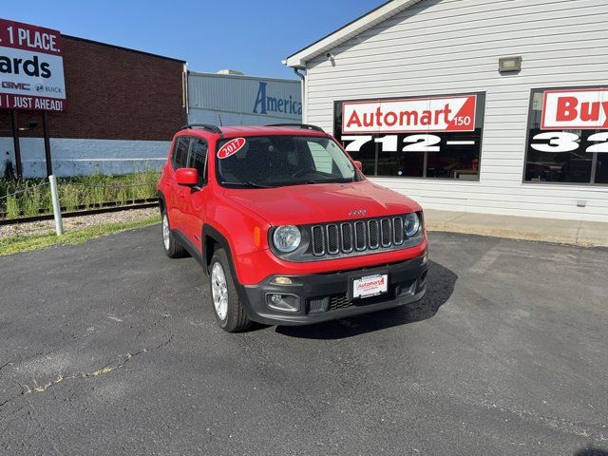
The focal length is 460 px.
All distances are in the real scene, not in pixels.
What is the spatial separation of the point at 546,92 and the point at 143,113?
24424 mm

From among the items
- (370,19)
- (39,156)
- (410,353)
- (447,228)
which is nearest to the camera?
(410,353)

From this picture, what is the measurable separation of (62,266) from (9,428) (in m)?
4.10

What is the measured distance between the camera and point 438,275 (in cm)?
592

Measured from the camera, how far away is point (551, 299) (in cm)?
511

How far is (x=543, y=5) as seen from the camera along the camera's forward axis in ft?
29.6

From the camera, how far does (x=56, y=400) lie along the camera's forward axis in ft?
10.4

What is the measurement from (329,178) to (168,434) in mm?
2944

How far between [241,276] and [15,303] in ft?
9.98

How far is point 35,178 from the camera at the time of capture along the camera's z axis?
2092 centimetres

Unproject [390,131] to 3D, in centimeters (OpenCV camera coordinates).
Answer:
(210, -233, 1113)

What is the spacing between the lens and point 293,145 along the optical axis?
16.7 ft

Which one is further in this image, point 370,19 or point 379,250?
point 370,19

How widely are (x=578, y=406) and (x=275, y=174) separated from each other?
3.18 metres

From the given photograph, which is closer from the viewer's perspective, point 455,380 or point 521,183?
point 455,380

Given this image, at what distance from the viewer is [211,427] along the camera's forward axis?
2885mm

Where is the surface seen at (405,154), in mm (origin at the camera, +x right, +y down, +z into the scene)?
(2436, -1773, 11102)

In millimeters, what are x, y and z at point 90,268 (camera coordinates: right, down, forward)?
(-2989, 566, 6461)

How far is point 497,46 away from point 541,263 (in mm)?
5307

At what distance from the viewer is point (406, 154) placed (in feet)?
36.4

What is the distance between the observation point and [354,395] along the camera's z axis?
3.24 m

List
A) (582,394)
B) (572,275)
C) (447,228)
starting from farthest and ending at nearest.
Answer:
(447,228)
(572,275)
(582,394)
